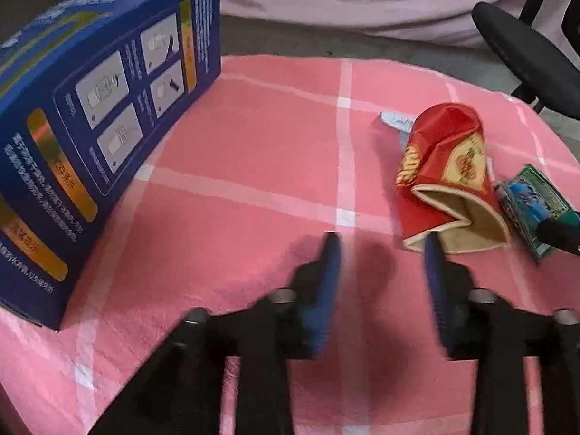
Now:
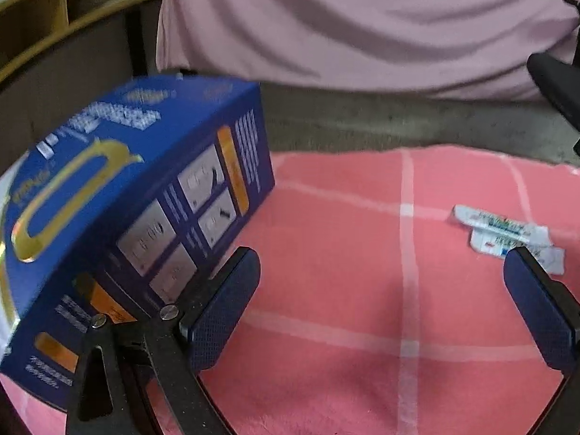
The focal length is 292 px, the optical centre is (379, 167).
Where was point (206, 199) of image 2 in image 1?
[160, 64]
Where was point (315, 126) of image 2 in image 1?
hidden
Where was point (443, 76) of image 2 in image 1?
[387, 15]
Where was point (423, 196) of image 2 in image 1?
[359, 93]
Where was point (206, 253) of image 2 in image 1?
[153, 122]
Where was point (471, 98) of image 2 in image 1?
[413, 39]
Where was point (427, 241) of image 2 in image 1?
[361, 129]
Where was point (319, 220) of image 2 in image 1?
[260, 105]
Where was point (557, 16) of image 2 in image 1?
out of view
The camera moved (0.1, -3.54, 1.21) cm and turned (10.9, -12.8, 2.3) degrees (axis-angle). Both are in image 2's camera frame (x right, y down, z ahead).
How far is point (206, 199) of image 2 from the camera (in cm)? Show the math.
Same point in image 1: (160, 64)
Lens distortion: too large to triangulate
Depth by eye ≈ 11.1 cm
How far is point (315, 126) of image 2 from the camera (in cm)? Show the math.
Same point in image 1: hidden, so can't triangulate
Depth by eye ≈ 111.4 cm
